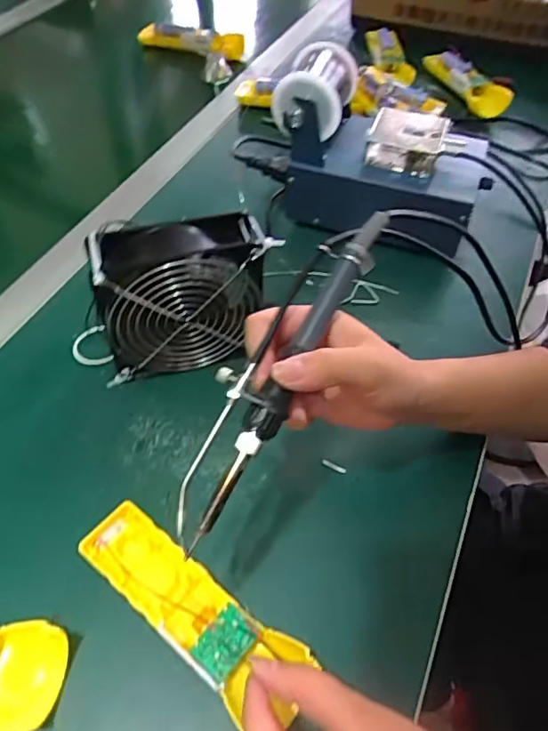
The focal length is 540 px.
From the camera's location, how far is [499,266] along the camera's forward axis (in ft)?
1.835

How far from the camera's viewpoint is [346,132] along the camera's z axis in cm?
51.8

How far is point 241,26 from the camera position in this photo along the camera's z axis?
5.774ft

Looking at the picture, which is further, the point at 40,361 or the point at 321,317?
the point at 40,361

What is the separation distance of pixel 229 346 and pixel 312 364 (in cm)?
17.5

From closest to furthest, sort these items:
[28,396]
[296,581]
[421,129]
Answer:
[296,581] → [28,396] → [421,129]

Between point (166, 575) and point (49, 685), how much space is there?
8.4 centimetres

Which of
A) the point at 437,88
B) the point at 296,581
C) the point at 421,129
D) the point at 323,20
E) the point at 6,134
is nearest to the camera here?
the point at 296,581

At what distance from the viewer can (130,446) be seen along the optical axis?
0.412 metres

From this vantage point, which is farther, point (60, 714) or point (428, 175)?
point (428, 175)

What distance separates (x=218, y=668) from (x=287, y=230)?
0.414 metres

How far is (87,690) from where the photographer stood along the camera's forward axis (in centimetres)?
31.6

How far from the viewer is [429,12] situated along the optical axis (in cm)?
74.3

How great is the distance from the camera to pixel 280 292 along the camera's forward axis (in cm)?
52.8

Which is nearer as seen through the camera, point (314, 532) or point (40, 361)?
point (314, 532)

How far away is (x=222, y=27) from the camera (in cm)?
174.8

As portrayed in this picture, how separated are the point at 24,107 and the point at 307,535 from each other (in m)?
1.445

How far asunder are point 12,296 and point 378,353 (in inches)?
14.85

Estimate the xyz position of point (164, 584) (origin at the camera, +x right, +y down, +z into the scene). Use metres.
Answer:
(-0.070, 0.140, 0.345)

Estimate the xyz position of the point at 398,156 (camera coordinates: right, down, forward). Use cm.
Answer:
(11.8, -19.7, 51.1)

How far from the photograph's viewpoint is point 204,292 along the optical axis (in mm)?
392

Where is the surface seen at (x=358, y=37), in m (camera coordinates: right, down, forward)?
(0.121, -0.472, 0.779)

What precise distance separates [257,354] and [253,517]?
14.5 cm
